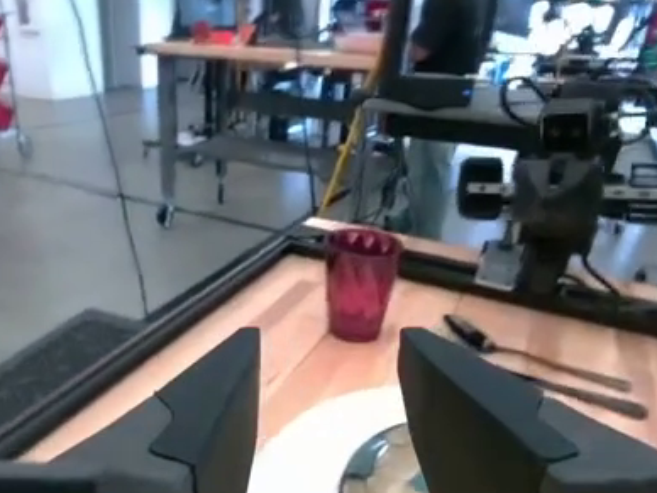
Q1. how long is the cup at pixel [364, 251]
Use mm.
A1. 132 millimeters.

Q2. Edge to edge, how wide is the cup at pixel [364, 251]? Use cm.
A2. 7.2 centimeters.

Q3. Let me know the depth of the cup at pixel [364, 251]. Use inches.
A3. 25.7 inches.

